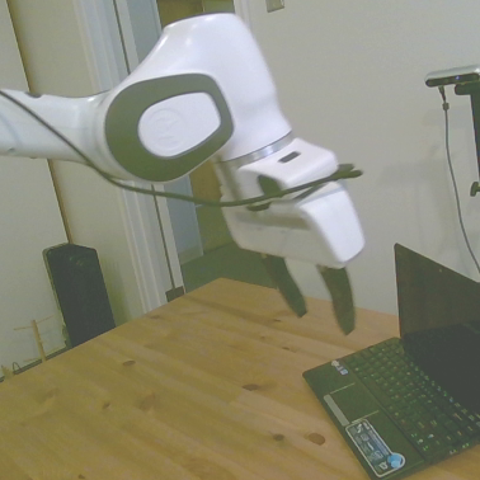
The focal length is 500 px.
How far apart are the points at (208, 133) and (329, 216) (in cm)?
12.9
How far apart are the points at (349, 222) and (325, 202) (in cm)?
3.2
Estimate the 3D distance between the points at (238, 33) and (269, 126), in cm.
8.7
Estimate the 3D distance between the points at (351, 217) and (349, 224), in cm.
0.6
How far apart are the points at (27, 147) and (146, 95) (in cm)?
15.1
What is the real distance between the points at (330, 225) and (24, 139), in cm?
29.6
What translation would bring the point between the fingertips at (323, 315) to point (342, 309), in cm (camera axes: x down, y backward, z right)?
-1.7, 5.3, 1.7
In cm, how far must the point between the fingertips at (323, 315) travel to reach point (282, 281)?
6.2
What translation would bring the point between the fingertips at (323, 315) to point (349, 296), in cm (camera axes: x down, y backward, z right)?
-3.0, 4.9, 2.6
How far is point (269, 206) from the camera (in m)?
0.499
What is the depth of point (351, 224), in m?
0.462
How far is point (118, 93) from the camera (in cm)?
40.5
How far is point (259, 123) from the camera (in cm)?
46.8
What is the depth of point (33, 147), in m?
0.470
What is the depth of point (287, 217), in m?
0.498
